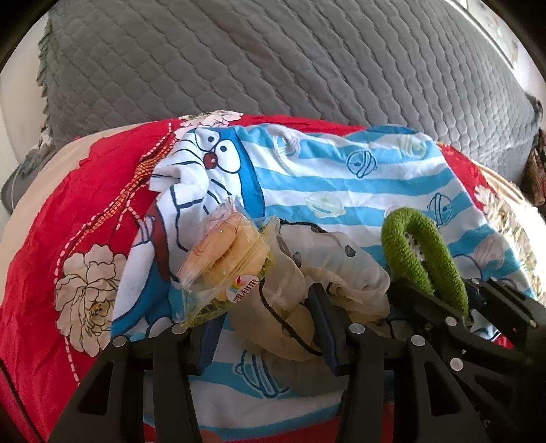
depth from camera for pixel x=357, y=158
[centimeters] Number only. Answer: 19.8
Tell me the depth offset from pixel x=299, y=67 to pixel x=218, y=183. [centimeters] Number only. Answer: -13.2
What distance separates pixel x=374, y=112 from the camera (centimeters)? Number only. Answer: 37.6
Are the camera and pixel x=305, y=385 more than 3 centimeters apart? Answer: yes
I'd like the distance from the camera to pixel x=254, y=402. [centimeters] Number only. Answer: 6.8
